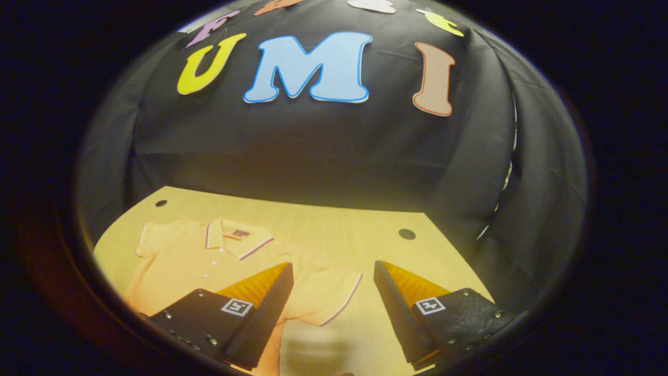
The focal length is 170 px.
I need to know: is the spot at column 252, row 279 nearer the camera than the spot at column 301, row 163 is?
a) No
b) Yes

b)

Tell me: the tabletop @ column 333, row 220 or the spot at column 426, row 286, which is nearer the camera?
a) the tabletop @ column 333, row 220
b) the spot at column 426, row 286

b)

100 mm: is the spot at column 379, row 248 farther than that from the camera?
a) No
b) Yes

b)

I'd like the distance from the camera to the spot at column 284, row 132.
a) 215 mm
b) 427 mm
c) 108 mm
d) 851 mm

b)

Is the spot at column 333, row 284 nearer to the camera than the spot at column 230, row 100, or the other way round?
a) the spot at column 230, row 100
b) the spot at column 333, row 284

b)

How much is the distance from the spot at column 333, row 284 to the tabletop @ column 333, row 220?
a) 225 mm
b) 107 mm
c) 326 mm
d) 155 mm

a)

